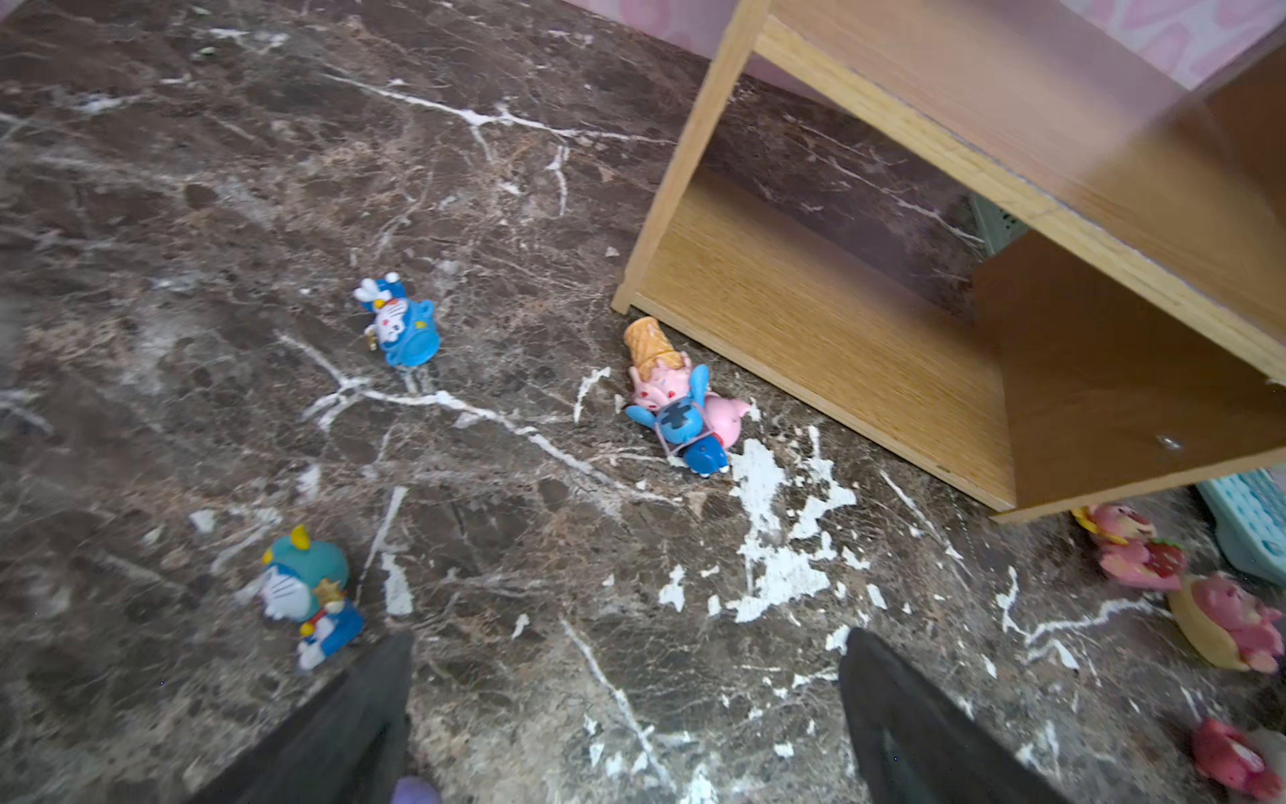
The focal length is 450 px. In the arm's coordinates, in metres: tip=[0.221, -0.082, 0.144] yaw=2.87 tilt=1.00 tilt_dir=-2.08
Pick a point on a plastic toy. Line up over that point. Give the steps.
Plastic toy: at (305, 576)
Going straight down, the gripper lands at: (527, 657)
Offset right in the image ≈ -0.091 m
Offset up in the image ≈ 0.025 m
Image right, in the arm's axes = (cos(yaw), sin(yaw)) = (cos(2.87), sin(2.87)) = (-0.963, 0.268)
Image up, in the arm's axes = (-sin(yaw), cos(yaw)) = (-0.268, -0.963)
Move = offset right × image right + offset up × image up = -0.091 × (-0.963, 0.268) + 0.025 × (-0.268, -0.963) = (0.081, -0.048) m
Goal = tip + move = (0.221, -0.082) + (0.081, -0.048) = (0.302, -0.130) m
Length of the move = √(0.081² + (-0.048)²) = 0.094 m
Lined up before the move (within 0.02 m)? 0.094 ≥ 0.02, so no
